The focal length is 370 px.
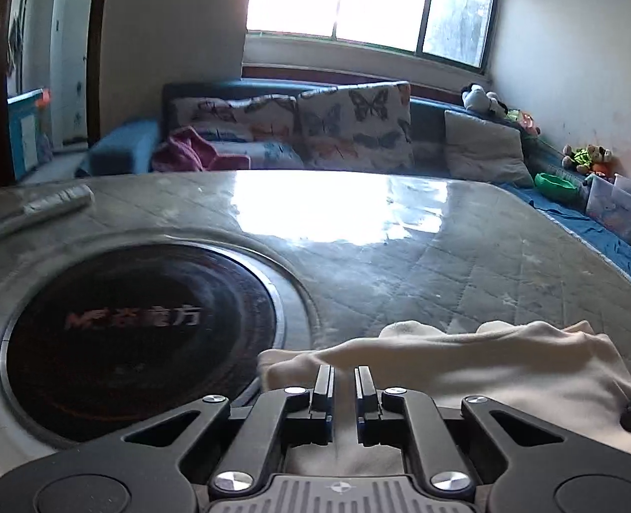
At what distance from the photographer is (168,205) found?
435mm

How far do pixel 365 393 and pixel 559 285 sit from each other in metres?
0.369

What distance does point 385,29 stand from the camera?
2.468 m

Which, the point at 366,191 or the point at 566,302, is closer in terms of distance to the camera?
the point at 566,302

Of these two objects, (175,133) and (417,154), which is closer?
(175,133)

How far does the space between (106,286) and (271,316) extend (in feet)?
0.501

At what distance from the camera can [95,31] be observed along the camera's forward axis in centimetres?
141.5

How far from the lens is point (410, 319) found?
288 millimetres

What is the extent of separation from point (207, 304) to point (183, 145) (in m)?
1.291

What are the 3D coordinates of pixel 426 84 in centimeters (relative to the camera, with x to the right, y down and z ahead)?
(84.7, -137.0, 262.5)

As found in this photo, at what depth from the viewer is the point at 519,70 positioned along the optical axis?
2.355 metres

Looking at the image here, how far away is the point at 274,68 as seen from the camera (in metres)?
2.055

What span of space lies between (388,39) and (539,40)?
1.189 m

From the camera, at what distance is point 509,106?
8.306 feet

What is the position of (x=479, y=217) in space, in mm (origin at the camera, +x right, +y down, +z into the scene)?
(242, -61, 514)

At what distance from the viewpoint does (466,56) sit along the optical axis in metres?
2.682

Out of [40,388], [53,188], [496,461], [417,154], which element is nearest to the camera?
[496,461]

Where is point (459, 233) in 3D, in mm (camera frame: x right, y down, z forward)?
(183, -31, 449)

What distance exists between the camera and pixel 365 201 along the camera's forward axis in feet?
1.650

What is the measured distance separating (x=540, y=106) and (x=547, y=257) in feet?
8.215

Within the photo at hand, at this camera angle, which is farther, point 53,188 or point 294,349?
point 53,188

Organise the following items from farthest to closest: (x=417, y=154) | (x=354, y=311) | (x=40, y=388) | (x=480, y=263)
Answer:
(x=417, y=154)
(x=480, y=263)
(x=354, y=311)
(x=40, y=388)

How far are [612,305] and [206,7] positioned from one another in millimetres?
2031
